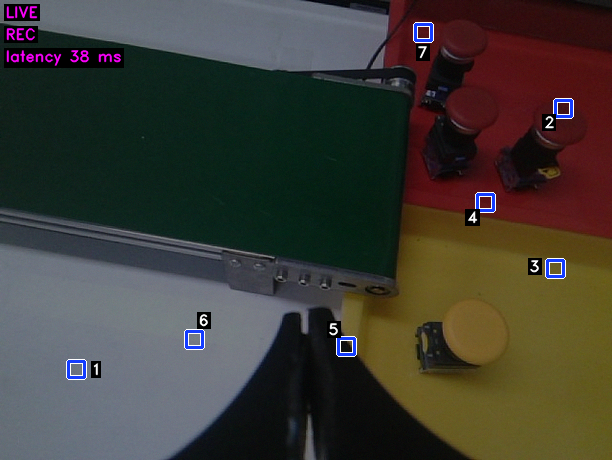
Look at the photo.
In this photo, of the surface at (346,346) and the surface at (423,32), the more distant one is the surface at (423,32).
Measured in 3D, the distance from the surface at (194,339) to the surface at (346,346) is 26.6 centimetres.
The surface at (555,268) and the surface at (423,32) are 26.4 centimetres apart.
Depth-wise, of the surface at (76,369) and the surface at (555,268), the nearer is the surface at (76,369).
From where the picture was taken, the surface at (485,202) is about 36.1 centimetres away.
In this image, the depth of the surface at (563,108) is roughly 34.5 centimetres.
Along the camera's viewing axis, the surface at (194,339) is 33.8 centimetres out.
